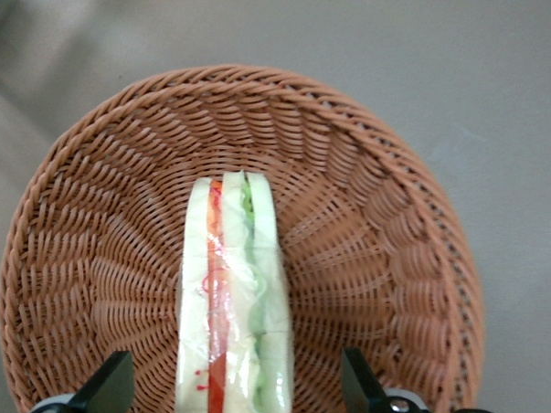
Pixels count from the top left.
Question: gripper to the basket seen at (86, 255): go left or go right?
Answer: left

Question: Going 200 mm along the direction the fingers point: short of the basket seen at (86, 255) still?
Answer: no

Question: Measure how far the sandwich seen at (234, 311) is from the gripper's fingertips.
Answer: about 17 mm

